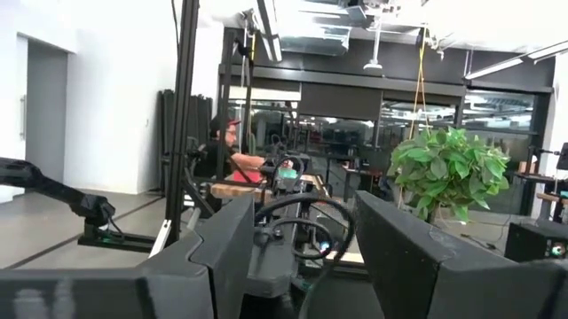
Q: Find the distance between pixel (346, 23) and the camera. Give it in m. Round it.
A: The camera is 3.88 metres from pixel (346, 23).
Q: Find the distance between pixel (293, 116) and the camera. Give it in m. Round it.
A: The camera is 4.70 metres from pixel (293, 116).
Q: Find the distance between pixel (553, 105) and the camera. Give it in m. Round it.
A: The camera is 4.55 metres from pixel (553, 105).
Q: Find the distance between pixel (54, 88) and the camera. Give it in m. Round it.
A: The camera is 4.16 metres from pixel (54, 88).
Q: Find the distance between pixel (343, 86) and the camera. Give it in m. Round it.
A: The camera is 4.68 metres from pixel (343, 86).
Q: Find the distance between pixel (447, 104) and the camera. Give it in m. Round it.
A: The camera is 4.70 metres from pixel (447, 104).
